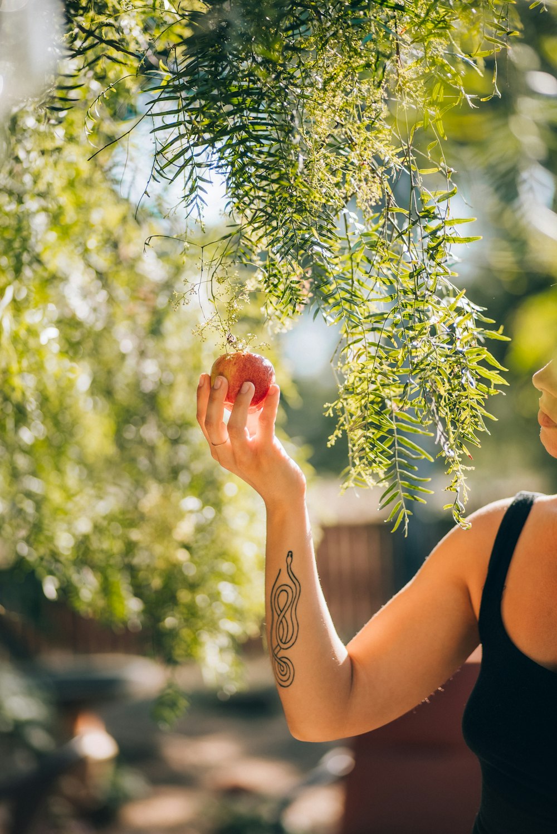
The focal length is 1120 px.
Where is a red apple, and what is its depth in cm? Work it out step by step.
Location: (243, 374)
Edge pixels: (215, 359), (268, 389)
Size in the image = √((268 - 215)² + (389 - 359)²) = 61 px
True size ≈ 7.0 cm
Depth = focal length · true size / size in the image = 1120 · 7.0 / 61 = 128.5 cm
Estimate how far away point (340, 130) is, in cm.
110.4
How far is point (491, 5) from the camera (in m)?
1.04
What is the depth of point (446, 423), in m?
1.11
